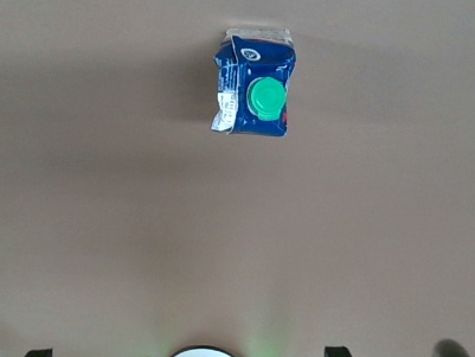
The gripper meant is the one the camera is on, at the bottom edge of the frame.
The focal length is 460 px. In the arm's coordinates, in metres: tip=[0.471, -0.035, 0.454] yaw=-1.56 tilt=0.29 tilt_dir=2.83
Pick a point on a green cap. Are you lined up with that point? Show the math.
Green cap: at (268, 94)
Going straight down, the gripper lands at: (240, 99)
Offset right in the image ≈ 0.031 m
Offset up in the image ≈ 0.046 m
Image right, in the arm's axes = (cos(yaw), sin(yaw)) = (cos(-1.56), sin(-1.56)) = (0.011, -1.000)
Image up, in the arm's axes = (-sin(yaw), cos(yaw)) = (1.000, 0.011)
Move = offset right · image right + offset up · image up = 0.031 · (0.011, -1.000) + 0.046 · (1.000, 0.011) = (0.046, -0.030) m
Target = tip + move = (0.471, -0.035) + (0.046, -0.030) = (0.517, -0.065) m
Distance to move = √(0.046² + (-0.030)²) = 0.055 m
Lined up (within 0.02 m)? 0.055 ≥ 0.02, so no
